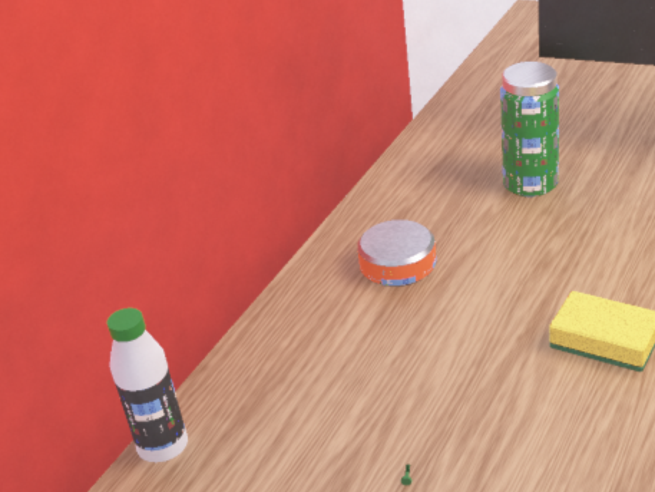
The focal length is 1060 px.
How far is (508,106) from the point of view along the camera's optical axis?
1197mm

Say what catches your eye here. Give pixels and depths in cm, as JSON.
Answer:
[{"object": "bottle", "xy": [145, 388], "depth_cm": 92.7}, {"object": "sponge", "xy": [605, 330], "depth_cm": 100.3}, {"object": "can", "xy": [396, 253], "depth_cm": 113.8}]

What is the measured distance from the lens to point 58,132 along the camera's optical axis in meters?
1.160

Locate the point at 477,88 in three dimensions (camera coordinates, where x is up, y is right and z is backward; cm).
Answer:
(22.3, 21.3, -149.7)

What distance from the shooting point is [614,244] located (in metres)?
1.161

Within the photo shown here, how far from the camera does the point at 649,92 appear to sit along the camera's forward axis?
143.0cm

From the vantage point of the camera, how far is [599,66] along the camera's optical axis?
1508 millimetres

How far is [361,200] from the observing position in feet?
4.253

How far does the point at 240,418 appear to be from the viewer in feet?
3.320

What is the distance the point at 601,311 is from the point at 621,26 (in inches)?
14.44

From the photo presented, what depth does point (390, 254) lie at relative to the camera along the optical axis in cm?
113.7

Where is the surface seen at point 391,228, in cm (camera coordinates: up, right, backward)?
(1.9, 7.2, -117.6)
